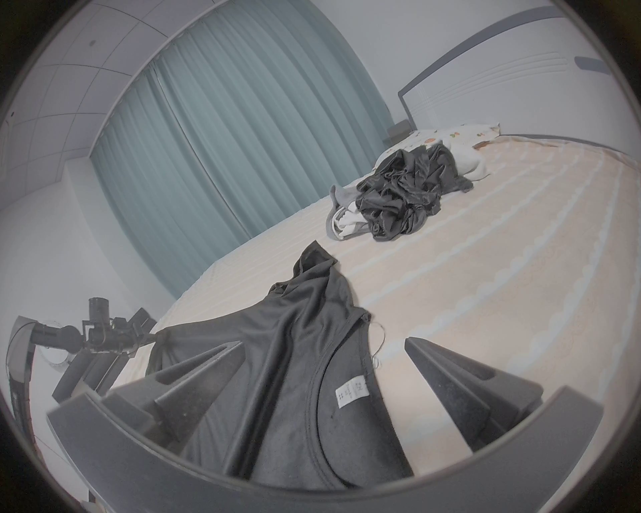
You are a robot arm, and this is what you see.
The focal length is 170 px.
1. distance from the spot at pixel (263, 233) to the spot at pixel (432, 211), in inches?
Around 45.0 inches.
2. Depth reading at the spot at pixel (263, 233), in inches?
Around 49.0 inches.
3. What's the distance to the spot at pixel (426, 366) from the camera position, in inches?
It's 2.5 inches away.
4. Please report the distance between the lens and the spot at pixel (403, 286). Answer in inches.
The camera is 8.1 inches from the spot at pixel (403, 286).
